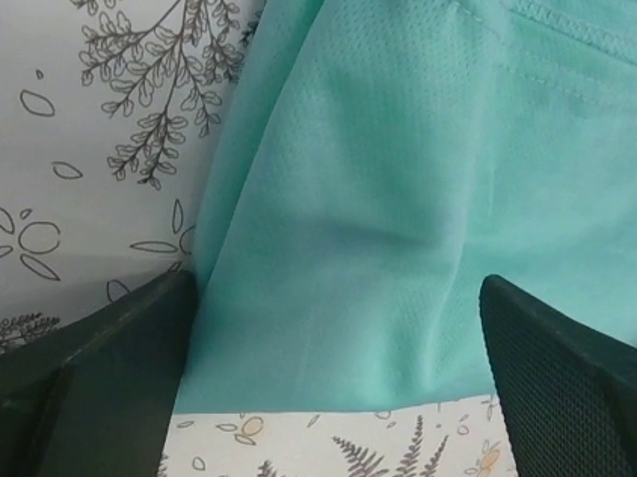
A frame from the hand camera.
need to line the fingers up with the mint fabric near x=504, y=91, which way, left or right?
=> right
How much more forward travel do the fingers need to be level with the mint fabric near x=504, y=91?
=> 0.050 meters
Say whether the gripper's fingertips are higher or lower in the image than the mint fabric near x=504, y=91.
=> lower
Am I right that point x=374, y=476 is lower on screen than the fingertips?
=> yes
